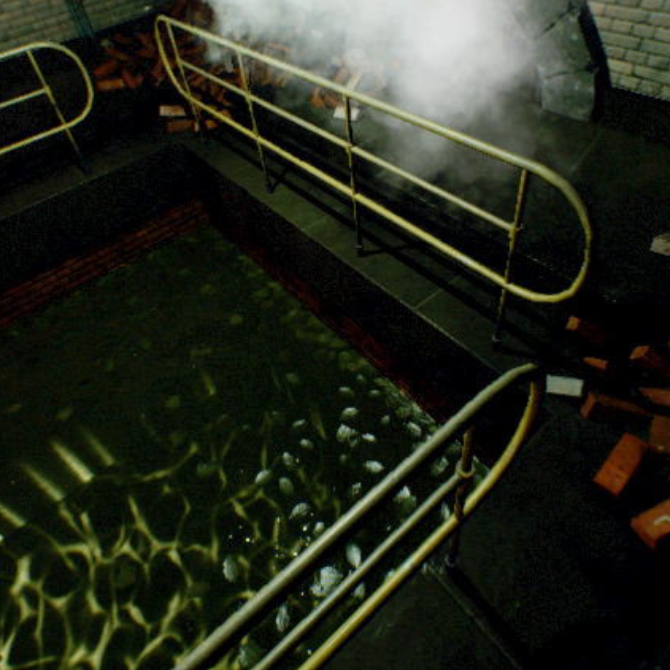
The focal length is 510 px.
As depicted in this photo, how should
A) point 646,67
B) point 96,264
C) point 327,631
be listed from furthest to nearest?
1. point 327,631
2. point 96,264
3. point 646,67

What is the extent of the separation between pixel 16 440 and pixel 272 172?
471 cm

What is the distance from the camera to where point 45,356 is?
19.7 ft

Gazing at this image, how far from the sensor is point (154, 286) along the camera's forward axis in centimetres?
640

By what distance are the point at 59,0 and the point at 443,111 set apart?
4990 mm

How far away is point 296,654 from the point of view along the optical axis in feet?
22.0

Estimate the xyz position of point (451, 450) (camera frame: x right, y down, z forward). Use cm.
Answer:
(89, 85, 411)

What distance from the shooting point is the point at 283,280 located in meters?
5.36

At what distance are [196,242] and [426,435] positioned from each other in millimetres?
3642

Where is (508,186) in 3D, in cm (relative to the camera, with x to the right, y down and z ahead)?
(138, -121, 397)

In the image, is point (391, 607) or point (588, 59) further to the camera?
point (588, 59)

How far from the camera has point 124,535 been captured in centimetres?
763

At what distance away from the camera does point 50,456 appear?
22.8ft

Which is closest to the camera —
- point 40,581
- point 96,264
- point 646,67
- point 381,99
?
point 646,67

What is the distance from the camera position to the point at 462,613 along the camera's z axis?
92.5 inches

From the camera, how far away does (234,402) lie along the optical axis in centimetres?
854

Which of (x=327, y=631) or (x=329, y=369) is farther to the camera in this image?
(x=327, y=631)

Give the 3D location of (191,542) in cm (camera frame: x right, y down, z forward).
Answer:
(-207, 289, 770)

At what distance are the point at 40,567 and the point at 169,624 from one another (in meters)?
1.94

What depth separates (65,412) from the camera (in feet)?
15.4

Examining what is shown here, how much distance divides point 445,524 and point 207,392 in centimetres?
672

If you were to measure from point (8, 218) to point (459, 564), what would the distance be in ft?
16.0

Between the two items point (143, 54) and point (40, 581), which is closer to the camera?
point (143, 54)
